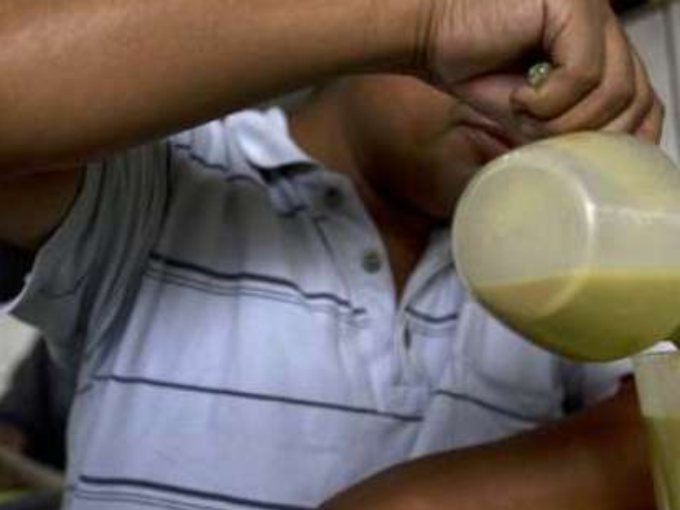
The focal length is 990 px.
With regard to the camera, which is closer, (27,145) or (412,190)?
(27,145)

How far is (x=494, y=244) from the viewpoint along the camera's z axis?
0.46 m

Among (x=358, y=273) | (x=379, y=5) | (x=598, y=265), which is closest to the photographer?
(x=598, y=265)

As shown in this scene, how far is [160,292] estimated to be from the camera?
0.72 meters

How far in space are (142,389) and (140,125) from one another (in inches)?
10.9

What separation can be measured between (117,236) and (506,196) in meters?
0.31

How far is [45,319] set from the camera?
68cm

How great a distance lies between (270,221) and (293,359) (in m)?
0.11

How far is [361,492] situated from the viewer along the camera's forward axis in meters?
0.59

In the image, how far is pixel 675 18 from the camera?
1.18 meters

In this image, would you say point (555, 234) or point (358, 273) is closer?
point (555, 234)

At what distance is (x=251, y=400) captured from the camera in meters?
0.70

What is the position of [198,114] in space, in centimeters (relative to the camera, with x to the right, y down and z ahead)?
(-7, -7, 51)

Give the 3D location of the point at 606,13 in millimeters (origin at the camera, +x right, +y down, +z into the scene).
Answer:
(141, -127, 525)

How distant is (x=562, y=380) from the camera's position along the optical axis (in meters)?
0.83

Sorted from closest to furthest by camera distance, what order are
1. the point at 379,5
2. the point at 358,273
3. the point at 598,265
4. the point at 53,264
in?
the point at 598,265 < the point at 379,5 < the point at 53,264 < the point at 358,273

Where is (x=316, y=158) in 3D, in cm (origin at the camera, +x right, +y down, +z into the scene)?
(-2, -8, 83)

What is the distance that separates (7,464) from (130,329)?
3.98 ft

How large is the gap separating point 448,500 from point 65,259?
28cm

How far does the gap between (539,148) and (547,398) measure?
395mm

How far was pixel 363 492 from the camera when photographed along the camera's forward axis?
59 centimetres

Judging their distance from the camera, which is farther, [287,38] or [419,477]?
[419,477]

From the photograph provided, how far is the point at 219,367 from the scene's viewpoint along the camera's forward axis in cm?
71
